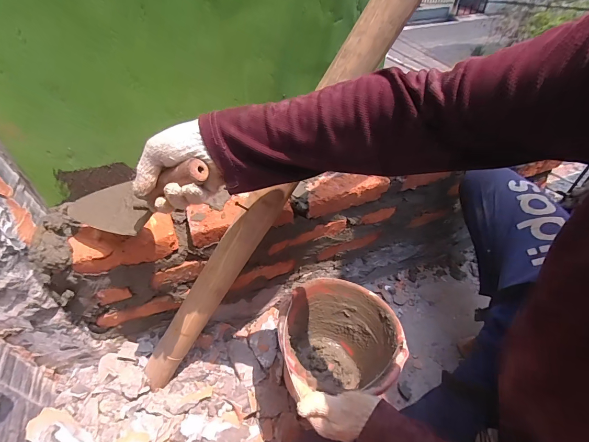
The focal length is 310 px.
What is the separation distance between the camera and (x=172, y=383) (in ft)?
2.125

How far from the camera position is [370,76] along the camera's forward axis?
1.080 feet

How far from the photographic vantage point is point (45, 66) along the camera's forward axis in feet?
1.386

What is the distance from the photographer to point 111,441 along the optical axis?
21.69 inches

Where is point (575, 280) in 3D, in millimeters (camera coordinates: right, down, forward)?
(191, 40, 212)

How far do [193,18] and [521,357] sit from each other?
57.7cm

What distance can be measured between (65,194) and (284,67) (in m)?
0.440

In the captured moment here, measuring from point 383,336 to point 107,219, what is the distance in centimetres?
53.4

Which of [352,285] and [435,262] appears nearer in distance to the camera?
[352,285]

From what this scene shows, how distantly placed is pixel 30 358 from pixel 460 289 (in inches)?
38.49

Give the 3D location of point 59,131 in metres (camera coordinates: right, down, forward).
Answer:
(-0.361, -0.137, 0.479)

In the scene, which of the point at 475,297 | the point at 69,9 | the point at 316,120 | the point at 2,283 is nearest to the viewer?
the point at 316,120

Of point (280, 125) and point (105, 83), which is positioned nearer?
point (280, 125)

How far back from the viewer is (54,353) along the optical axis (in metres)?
0.587

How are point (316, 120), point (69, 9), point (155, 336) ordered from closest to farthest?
point (316, 120) < point (69, 9) < point (155, 336)

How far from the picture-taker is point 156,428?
1.856 ft

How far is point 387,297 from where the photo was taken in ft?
2.695

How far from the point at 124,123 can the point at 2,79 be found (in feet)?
0.484

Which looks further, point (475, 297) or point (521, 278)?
point (475, 297)

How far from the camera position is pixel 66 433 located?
535 mm

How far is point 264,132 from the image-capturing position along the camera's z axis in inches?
13.77

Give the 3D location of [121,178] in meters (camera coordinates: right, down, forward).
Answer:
(-0.313, -0.076, 0.564)

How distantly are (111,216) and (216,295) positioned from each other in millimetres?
208
